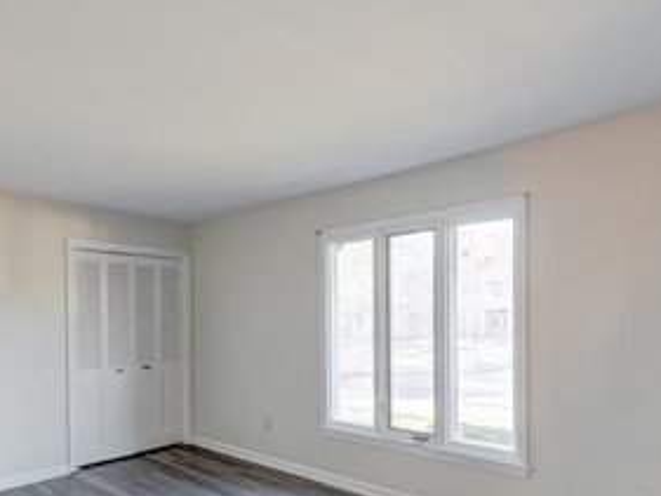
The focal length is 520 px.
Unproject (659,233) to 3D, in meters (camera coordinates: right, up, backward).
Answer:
(1.63, 0.03, -2.87)

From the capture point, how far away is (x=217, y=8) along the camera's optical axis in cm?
189

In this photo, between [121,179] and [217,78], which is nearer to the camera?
[217,78]

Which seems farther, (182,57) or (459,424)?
(459,424)

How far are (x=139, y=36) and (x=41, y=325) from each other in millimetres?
3102

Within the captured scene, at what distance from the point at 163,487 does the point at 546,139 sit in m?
3.64

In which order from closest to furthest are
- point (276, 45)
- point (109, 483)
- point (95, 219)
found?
point (276, 45) < point (109, 483) < point (95, 219)

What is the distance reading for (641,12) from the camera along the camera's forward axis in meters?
2.09

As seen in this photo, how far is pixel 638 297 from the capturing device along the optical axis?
2877 millimetres

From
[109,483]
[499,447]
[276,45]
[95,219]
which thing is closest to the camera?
[276,45]

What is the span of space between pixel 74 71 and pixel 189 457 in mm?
3721

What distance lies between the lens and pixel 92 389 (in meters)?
4.45

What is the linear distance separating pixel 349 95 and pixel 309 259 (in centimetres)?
198

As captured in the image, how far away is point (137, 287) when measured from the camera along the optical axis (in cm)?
497

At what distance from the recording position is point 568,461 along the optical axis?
9.76ft

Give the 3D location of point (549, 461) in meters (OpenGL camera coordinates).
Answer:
(1.25, -1.28, -3.03)

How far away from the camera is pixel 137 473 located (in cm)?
415

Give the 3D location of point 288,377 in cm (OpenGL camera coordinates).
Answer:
(-41, -117, -444)

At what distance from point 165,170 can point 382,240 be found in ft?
5.41

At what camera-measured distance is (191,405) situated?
17.2 feet

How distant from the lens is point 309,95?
8.60 ft

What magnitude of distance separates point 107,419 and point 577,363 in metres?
3.92
